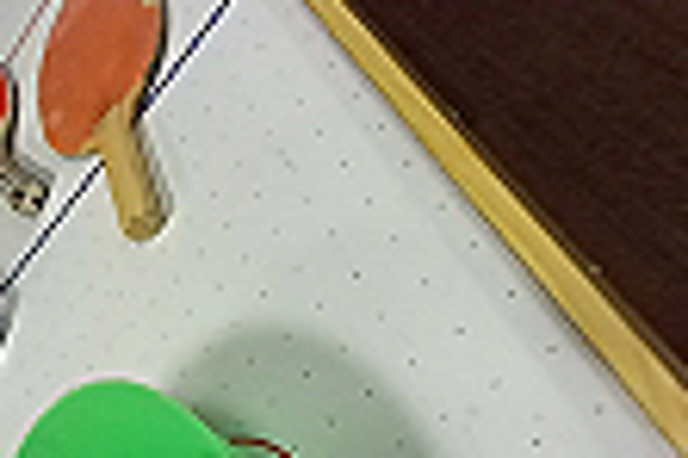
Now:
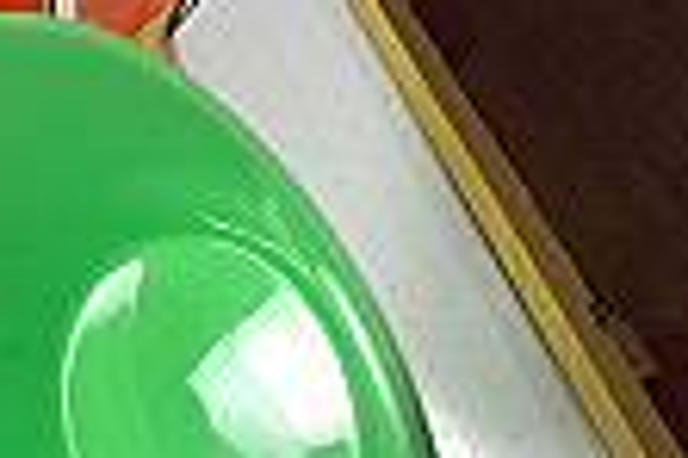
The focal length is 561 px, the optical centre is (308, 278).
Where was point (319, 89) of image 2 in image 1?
[317, 162]
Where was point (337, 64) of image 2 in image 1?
[338, 130]
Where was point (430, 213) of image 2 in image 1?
[487, 310]
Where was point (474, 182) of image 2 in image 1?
[551, 262]
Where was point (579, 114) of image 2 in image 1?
[599, 180]
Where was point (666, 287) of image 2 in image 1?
out of view
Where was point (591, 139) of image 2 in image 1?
[617, 205]
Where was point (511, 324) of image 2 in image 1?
out of view
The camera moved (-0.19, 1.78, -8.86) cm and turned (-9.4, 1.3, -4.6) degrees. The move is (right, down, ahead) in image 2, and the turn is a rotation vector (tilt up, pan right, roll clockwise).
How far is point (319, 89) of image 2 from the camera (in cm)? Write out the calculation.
In image 1: (317, 162)
Lens distortion: small
Without the rotation = (317, 162) rotated by (9.4, -1.3, 4.6) degrees = (318, 63)
Parallax in y = 63 - 89 = -26 px
Pixels from centre = 63 - 278 = -215 px
Depth = (focal length * move down - pixels from centre * move ahead) / parallax = (561 * 1.78 - (-215) * (-8.86)) / (-26) = (998.58 - 1904.9) / (-26) = -906.32 / (-26) = 34.9 cm
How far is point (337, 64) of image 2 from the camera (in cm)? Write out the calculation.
In image 1: (338, 130)
Lens distortion: small
Without the rotation = (338, 130) rotated by (9.4, -1.3, 4.6) degrees = (343, 29)
Parallax in y = 29 - 64 = -35 px
Pixels from centre = 29 - 278 = -249 px
Depth = (focal length * move down - pixels from centre * move ahead) / parallax = (561 * 1.78 - (-249) * (-8.86)) / (-35) = (998.58 - 2206.14) / (-35) = -1207.56 / (-35) = 34.5 cm
